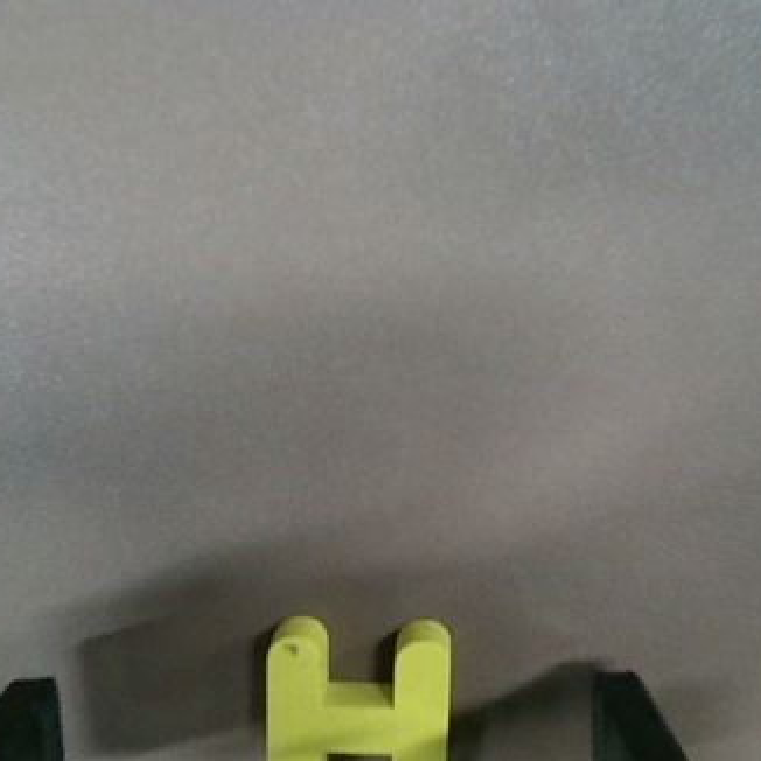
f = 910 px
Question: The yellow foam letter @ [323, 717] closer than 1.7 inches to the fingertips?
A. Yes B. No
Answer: A. Yes

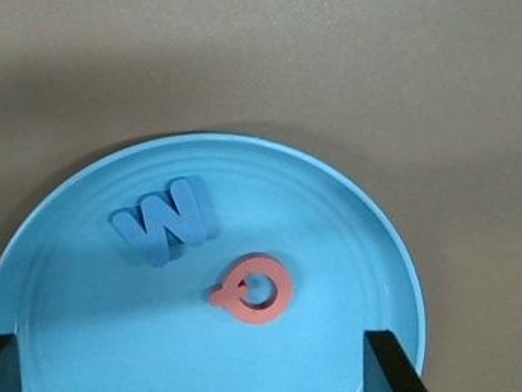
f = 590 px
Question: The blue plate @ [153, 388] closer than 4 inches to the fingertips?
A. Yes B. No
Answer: B. No

